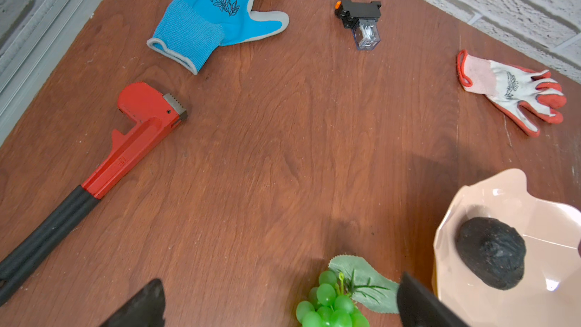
### Suppose the lens faces south horizontally: is the dark bumpy avocado-like fruit at x=490, y=245 more to the east or west of the image centre? Format: JSON
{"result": "west"}

### If a caption for this image read 'the red pipe wrench at x=158, y=114 is on the left, the dark bumpy avocado-like fruit at x=490, y=245 is on the right', would the caption contain an error? Format: JSON
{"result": "no"}

### Cutting away the image from the top down, is the dark bumpy avocado-like fruit at x=490, y=245 gone before the blue glove at x=209, y=19? Format: JSON
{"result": "no"}

